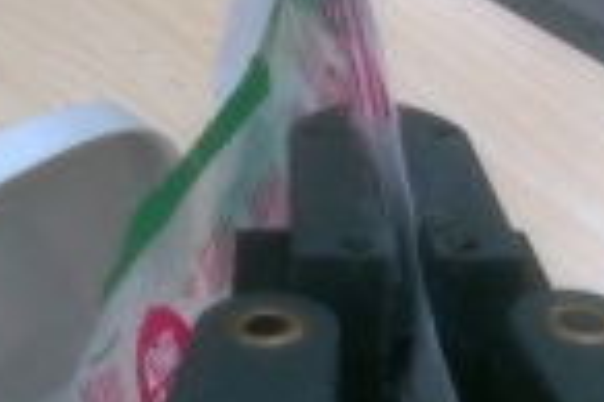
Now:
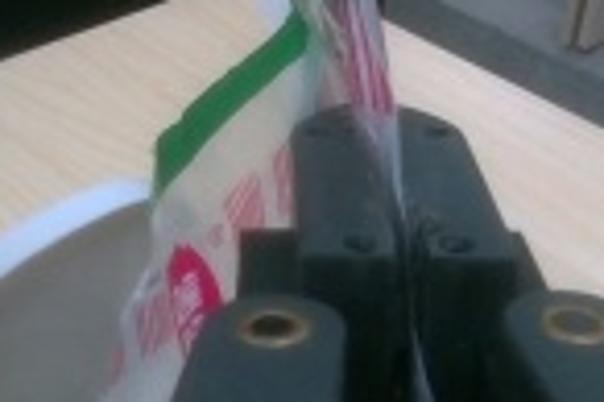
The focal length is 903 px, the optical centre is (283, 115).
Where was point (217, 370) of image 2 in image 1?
on the gripper
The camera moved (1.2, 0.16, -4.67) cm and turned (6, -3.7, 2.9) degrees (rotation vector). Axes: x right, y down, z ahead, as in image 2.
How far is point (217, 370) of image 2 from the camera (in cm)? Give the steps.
Match in image 1: it moves with the camera, so can't triangulate
Depth by eye ≈ 6.4 cm
